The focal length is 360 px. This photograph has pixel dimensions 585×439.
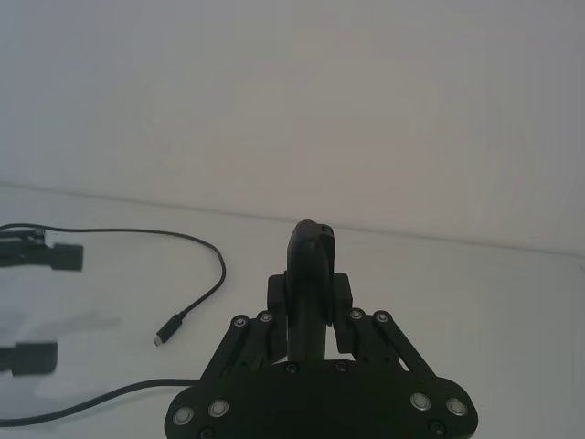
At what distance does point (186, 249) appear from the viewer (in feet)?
1.446

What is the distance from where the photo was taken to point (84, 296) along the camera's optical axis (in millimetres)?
363

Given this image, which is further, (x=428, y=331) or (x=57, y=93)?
(x=57, y=93)

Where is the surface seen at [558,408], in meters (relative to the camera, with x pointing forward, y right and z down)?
(0.274, 0.204, 0.146)

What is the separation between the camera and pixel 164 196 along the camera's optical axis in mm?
625

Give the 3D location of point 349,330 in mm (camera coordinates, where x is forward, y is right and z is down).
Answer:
(145, 22, 45)

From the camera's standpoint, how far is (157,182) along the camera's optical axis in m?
0.617

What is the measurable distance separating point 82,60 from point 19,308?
1.276ft

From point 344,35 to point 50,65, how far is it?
459mm

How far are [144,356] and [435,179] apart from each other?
1.386ft

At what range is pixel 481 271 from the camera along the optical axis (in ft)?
1.353

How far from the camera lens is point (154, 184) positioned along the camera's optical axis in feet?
2.036

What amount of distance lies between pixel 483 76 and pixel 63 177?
0.703 meters

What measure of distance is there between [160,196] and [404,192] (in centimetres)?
40.8

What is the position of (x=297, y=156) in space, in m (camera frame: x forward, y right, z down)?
(0.537, 0.005, -0.093)

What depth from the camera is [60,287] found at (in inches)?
14.86

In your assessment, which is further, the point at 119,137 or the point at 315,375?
the point at 119,137

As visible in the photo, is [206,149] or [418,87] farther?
[206,149]

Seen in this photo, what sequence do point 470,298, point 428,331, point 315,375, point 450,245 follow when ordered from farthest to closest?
point 450,245
point 470,298
point 428,331
point 315,375

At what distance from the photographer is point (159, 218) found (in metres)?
0.541

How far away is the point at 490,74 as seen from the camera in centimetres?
43.6

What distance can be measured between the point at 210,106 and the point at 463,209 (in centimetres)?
40.0

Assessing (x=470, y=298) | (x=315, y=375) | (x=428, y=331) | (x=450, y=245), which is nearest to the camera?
(x=315, y=375)
